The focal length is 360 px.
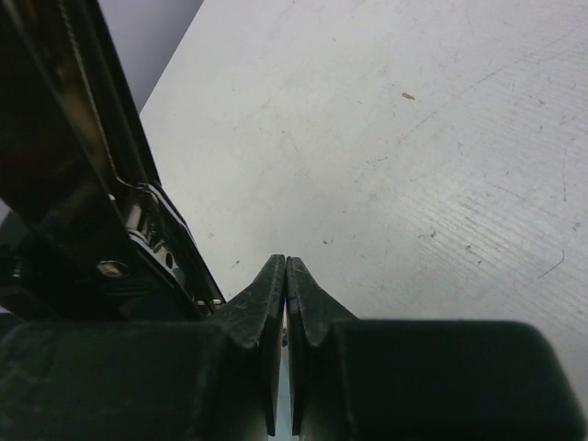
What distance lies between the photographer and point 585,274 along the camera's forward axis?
190mm

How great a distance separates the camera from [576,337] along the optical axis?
0.186 m

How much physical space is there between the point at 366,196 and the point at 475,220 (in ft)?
0.266

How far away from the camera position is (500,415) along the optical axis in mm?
29

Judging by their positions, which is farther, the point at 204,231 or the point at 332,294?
the point at 204,231

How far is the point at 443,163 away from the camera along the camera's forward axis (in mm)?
251

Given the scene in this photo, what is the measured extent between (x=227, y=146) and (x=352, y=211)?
0.182 meters

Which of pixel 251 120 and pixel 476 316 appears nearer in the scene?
pixel 476 316

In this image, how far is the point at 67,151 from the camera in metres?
0.080

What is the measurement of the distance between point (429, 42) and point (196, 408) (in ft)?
1.038

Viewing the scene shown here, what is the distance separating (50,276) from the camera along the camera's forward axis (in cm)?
9.9

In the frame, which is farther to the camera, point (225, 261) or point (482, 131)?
point (225, 261)

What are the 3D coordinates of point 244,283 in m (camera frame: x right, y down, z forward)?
(-0.044, 0.059, 0.335)

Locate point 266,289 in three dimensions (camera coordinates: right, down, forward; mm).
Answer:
(-7, 20, 104)

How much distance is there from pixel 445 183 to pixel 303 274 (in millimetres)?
168

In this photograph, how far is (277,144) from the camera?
35.5cm

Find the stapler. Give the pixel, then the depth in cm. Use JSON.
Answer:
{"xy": [64, 175], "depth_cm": 8.4}

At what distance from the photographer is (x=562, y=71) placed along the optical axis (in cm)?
22.1
